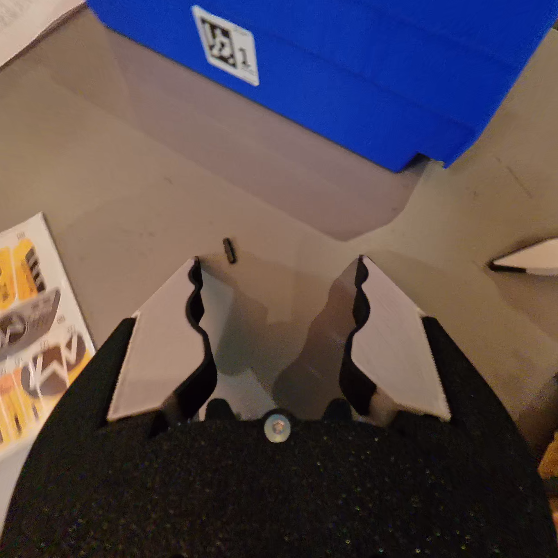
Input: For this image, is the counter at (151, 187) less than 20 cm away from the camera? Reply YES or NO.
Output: YES
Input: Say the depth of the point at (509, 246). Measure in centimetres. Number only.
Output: 15.1
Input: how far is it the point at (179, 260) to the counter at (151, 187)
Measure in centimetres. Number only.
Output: 5.8
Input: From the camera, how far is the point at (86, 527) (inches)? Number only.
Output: 1.5
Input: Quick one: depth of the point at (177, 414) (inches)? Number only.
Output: 2.5
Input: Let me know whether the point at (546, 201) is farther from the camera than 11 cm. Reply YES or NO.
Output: YES
